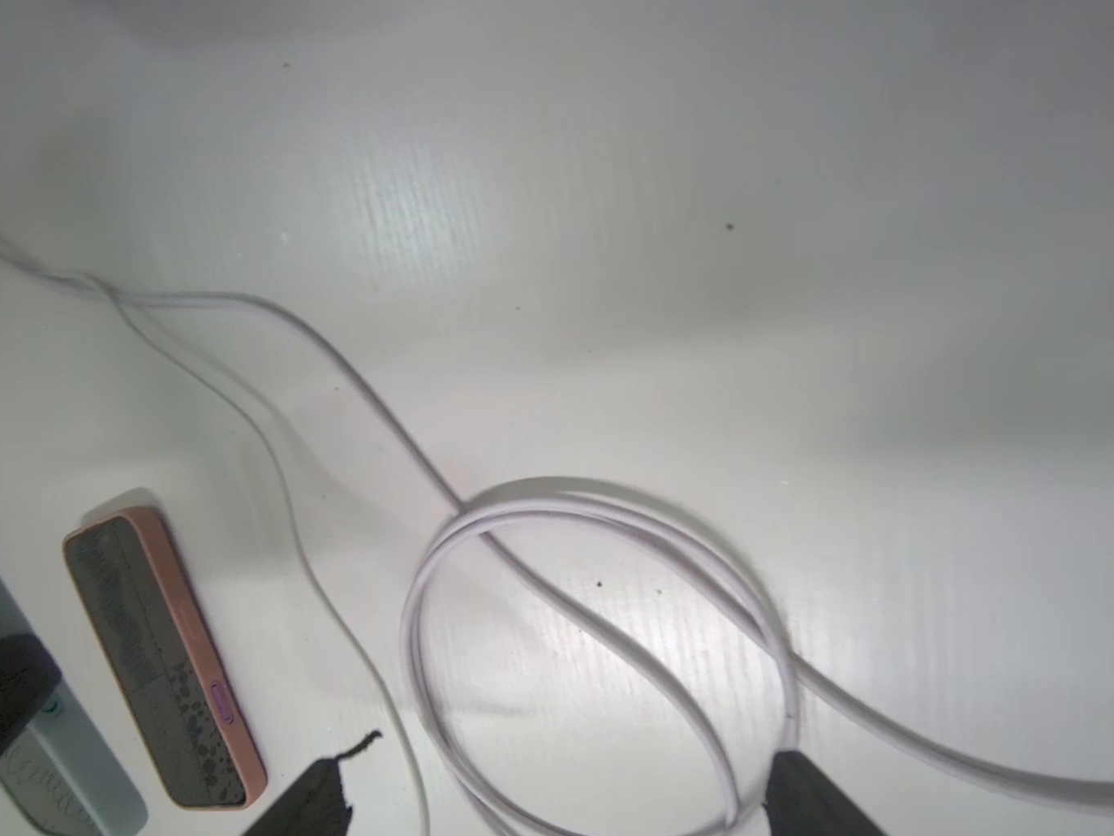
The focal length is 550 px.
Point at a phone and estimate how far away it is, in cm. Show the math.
Position in the image: (119, 553)
Edge pixels: (106, 517), (222, 808)
Span in pixels = √((222 − 106)² + (808 − 517)²) = 313 px
Actual span ≈ 14.9 cm
Depth = focal length × actual span / span in pixels = 550 × 14.9 / 313 = 26.2 cm
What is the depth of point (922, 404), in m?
0.14
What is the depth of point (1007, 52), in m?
0.12
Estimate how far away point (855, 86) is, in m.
0.13
